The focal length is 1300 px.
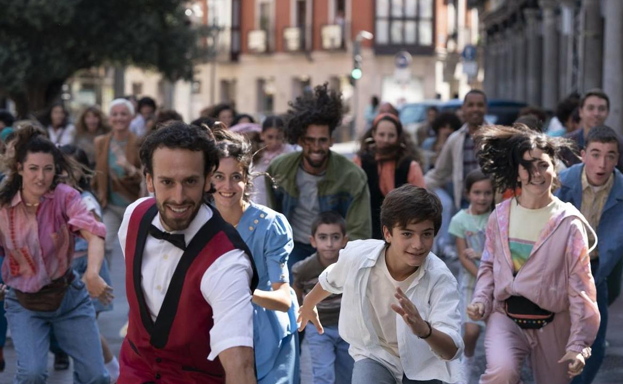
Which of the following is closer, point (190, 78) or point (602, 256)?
point (602, 256)

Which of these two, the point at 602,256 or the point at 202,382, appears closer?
the point at 202,382

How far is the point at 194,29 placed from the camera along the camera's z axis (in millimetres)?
30104

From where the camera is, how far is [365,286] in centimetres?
549

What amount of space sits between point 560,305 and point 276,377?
1.52 metres

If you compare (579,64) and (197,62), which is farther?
(197,62)

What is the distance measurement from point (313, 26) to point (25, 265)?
179 ft

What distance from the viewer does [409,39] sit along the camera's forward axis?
5946 centimetres

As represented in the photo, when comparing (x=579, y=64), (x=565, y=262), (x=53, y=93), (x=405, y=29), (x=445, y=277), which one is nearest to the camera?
(x=445, y=277)

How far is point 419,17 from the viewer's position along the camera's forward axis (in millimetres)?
59700

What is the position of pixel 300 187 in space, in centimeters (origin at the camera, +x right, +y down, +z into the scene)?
(-7, -3, 789)

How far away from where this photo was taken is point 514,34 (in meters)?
44.3

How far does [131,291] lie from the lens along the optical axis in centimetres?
443

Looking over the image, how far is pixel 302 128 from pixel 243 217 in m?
1.86

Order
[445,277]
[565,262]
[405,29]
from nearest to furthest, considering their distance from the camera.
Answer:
1. [445,277]
2. [565,262]
3. [405,29]

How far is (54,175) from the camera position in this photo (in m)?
6.99

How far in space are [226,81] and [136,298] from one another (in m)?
61.9

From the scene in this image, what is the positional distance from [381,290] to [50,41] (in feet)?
74.7

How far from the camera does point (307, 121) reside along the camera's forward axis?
7.92 metres

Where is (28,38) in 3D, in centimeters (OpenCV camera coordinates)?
(-596, -323, 2734)

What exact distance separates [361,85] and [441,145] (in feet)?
142

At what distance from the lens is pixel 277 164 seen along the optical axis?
312 inches

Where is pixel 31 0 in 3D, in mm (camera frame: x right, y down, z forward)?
(-5549, -3800, 25707)
